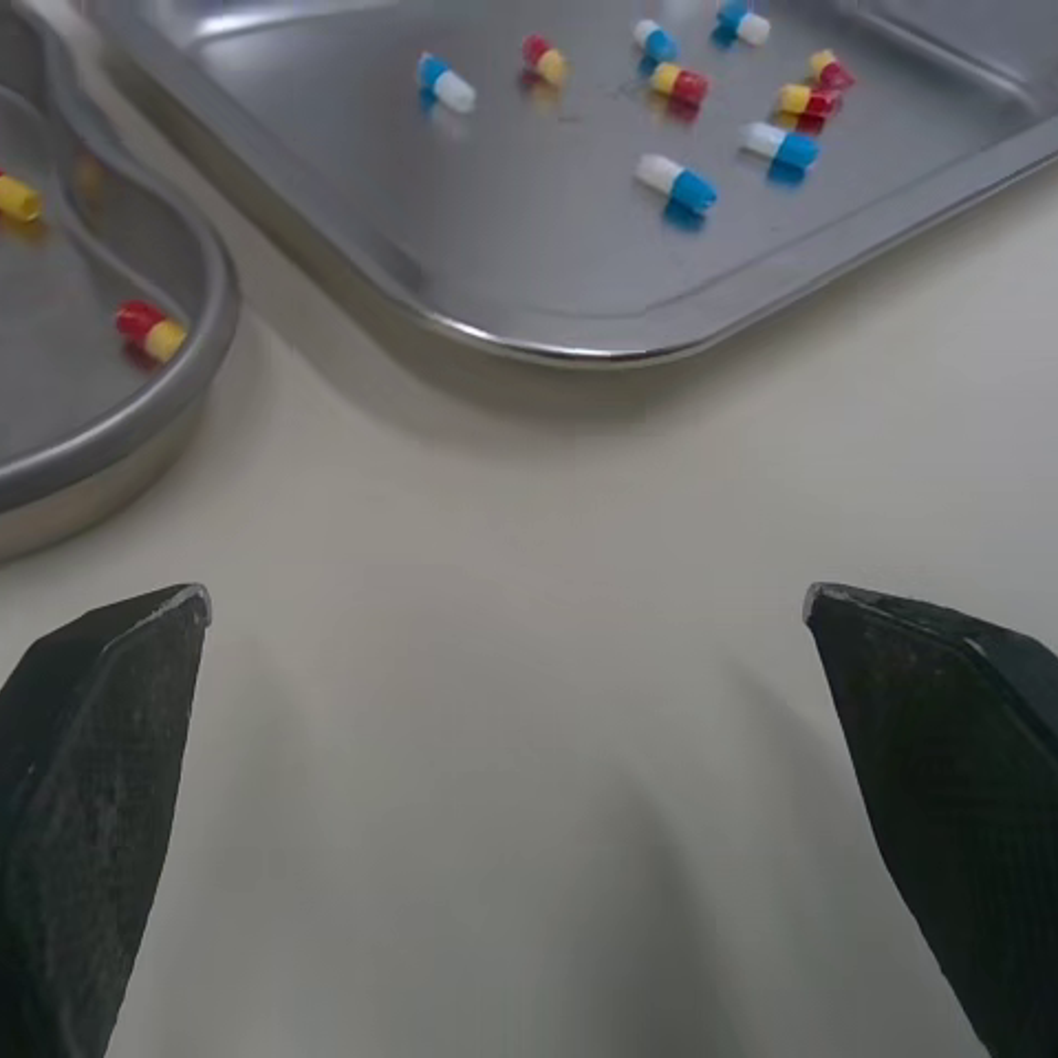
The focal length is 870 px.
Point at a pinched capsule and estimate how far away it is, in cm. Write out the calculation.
Position in the image: (677, 82)
Opposite edges: (654, 74), (705, 93)
Span in the image = √((705 − 654)² + (93 − 74)²) = 54 px
Real span ≈ 1.7 cm
Distance from the camera = focal length × real span / span in the image = 870 × 1.7 / 54 = 27.4 cm
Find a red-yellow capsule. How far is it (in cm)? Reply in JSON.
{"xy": [142, 325], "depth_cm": 16.2}
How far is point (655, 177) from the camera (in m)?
0.232
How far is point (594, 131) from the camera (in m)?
0.249
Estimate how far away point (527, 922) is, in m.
0.118
